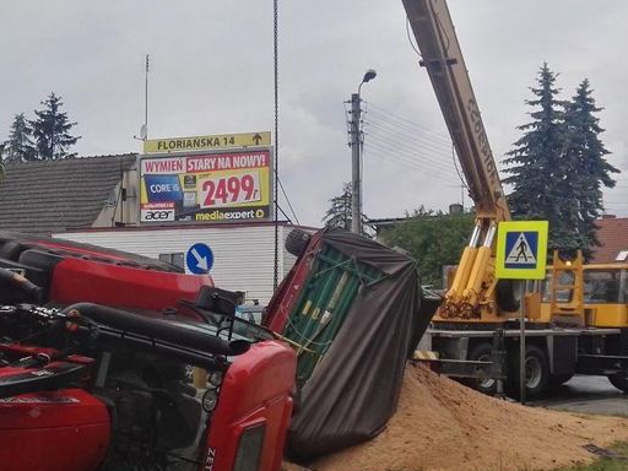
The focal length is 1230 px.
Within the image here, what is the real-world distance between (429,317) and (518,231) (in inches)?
168

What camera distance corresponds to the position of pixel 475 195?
69.8 ft

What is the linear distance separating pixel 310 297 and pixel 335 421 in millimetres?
1419

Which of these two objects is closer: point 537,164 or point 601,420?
point 601,420

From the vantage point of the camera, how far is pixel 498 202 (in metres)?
21.6

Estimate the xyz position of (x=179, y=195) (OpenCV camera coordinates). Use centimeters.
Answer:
(-469, -139, 4279)

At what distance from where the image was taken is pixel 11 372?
5785 mm

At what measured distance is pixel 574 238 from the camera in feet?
173

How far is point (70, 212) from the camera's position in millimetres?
38549

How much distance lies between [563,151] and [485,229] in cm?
3403

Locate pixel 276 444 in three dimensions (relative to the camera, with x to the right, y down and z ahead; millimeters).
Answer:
(-232, 1287, 7575)

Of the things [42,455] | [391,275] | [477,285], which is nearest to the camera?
[42,455]

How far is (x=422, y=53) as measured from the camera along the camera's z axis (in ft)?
63.3

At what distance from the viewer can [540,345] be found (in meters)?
22.1

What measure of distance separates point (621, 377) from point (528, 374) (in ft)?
8.46

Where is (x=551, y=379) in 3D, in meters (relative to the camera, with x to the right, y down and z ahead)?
(4.39, 2.67, 23.12)

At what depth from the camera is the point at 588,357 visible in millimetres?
23536

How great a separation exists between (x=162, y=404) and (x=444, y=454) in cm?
518

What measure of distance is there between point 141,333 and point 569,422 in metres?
9.48

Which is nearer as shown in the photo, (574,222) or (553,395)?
(553,395)

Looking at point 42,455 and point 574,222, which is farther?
point 574,222

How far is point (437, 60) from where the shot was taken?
1923cm

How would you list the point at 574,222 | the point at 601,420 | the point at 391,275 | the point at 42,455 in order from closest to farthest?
1. the point at 42,455
2. the point at 391,275
3. the point at 601,420
4. the point at 574,222
